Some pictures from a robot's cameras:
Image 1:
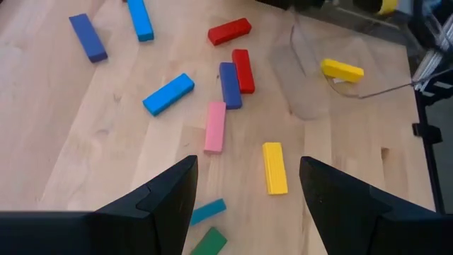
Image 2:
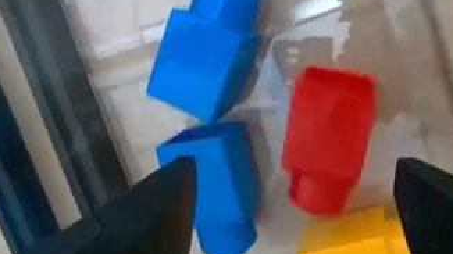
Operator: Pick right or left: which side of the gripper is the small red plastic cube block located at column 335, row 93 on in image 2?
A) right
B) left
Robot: A
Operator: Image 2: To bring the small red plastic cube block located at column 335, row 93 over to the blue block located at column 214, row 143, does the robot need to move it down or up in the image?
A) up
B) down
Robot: B
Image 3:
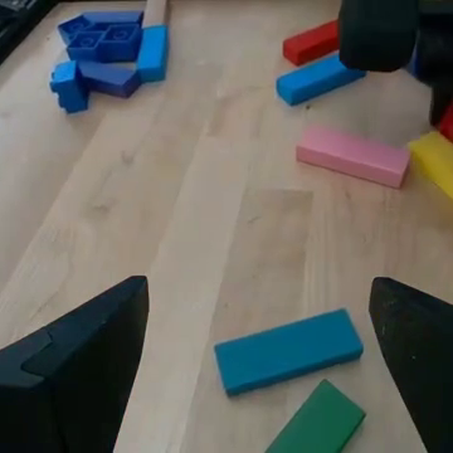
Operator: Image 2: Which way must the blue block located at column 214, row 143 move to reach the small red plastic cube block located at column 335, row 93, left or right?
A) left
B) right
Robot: B
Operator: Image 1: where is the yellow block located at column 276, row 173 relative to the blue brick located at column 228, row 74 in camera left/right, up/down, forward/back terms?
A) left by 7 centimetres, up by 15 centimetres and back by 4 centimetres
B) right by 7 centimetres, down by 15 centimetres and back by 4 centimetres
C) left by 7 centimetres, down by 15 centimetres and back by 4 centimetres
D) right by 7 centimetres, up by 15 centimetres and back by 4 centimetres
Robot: B
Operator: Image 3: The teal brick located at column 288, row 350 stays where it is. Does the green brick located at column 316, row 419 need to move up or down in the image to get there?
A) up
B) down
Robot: A
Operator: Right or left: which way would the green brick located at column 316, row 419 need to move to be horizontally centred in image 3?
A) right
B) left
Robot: B
